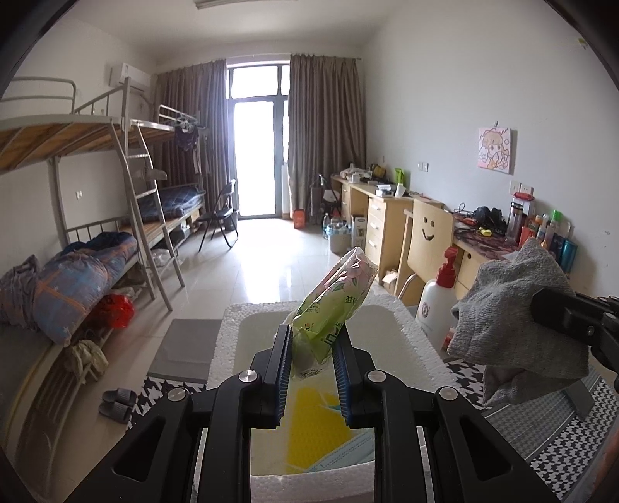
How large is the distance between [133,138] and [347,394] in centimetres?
268.6

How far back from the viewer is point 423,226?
1165 mm

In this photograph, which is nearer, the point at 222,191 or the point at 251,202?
the point at 222,191

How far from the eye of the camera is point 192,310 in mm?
1662

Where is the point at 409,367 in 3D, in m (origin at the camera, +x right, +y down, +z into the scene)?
(0.083, 0.083, 0.179)

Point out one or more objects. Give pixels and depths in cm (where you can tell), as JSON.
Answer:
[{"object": "white foam box", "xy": [228, 337], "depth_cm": 18.3}, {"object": "green packet", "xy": [329, 306], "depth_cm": 11.6}, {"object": "cloth", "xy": [515, 313]}]

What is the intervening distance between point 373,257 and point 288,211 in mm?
2095

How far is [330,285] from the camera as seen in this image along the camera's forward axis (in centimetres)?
12.4

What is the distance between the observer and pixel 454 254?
269 mm

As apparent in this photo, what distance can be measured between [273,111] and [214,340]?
3.740m

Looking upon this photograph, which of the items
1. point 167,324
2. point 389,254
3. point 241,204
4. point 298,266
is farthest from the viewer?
point 241,204

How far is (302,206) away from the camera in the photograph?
139.08 inches

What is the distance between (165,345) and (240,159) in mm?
3600

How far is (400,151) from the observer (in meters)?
2.330

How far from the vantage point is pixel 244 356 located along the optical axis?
0.613 feet

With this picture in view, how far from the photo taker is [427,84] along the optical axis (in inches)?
59.88

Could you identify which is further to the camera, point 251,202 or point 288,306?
point 251,202

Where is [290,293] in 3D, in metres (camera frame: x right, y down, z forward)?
(-0.167, 0.198, 1.930)
